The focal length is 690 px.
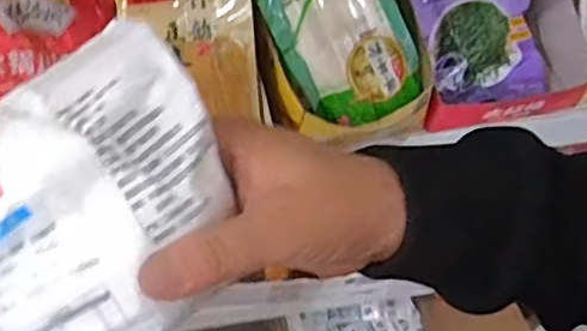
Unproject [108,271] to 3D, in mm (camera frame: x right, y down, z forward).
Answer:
(-73, 42, 268)

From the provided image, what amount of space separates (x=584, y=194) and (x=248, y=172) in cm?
19.3

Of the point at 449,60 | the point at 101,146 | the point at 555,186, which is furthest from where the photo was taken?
the point at 449,60

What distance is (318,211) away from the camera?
28.5 centimetres

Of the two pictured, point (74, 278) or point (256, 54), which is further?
point (256, 54)

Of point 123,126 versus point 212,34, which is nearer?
point 123,126

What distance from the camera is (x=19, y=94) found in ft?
0.868

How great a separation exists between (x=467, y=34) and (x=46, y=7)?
1.591ft

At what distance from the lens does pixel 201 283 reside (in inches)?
10.58

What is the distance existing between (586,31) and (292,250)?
2.380 feet

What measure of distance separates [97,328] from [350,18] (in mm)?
513

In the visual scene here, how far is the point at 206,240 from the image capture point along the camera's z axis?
26.9 cm

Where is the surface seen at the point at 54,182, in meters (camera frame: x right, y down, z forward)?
(-0.091, 0.007, 0.256)

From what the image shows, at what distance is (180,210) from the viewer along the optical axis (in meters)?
0.272

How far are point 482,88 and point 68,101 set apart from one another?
0.660m

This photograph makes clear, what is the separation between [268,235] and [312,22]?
465 mm

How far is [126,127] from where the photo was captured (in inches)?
10.40

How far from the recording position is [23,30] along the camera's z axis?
2.062 feet

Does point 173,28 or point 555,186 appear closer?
point 555,186

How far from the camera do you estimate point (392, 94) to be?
74.9 centimetres

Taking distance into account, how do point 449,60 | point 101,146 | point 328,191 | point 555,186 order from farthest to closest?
point 449,60
point 555,186
point 328,191
point 101,146

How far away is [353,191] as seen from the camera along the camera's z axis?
11.67 inches

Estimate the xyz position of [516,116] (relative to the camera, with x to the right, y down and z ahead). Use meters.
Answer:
(0.249, -0.056, 0.814)
